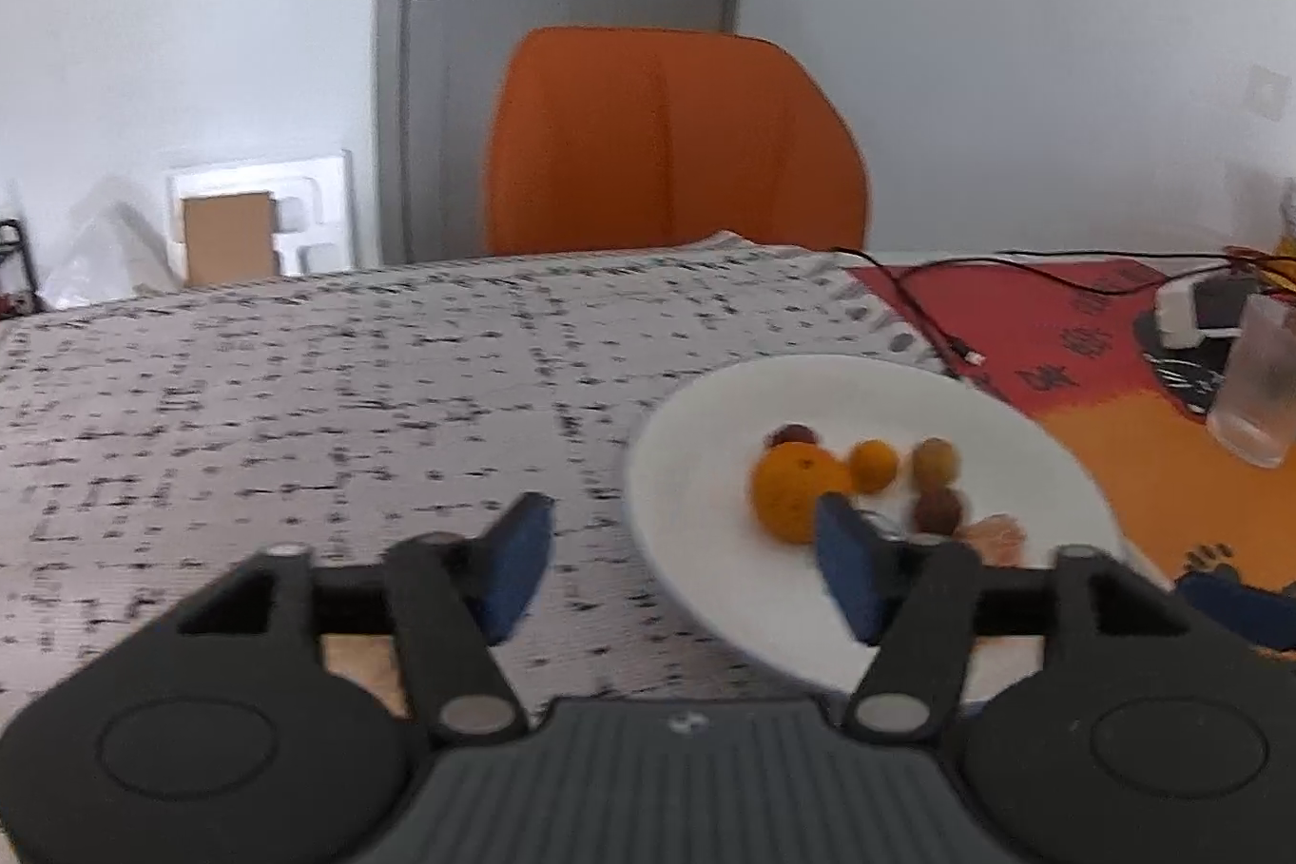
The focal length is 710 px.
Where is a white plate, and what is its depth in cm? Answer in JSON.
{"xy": [759, 590], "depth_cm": 25.3}
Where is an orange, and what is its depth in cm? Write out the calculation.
Pixel: (790, 474)
Edge pixels: (763, 527), (824, 450)
Apparent span = √((824 - 763)² + (527 - 450)²) = 98 px
True span ≈ 3.9 cm
Depth = focal length · true span / apparent span = 710 · 3.9 / 98 = 28.3 cm
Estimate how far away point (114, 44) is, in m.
1.108
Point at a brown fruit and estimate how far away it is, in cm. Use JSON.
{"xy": [933, 461], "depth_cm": 30.4}
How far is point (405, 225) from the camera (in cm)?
161.4
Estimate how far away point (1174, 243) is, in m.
0.713
